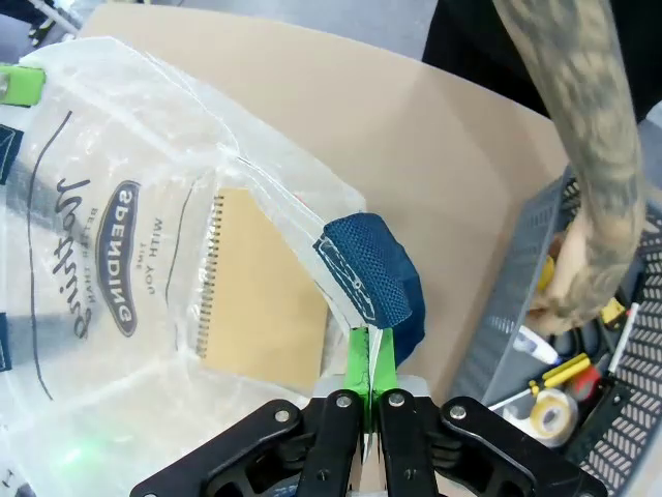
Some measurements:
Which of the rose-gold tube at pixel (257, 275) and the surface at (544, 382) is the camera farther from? rose-gold tube not found
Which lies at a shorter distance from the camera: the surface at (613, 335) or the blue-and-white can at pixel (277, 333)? not found
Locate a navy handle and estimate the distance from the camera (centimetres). (372, 279), 13.0 cm
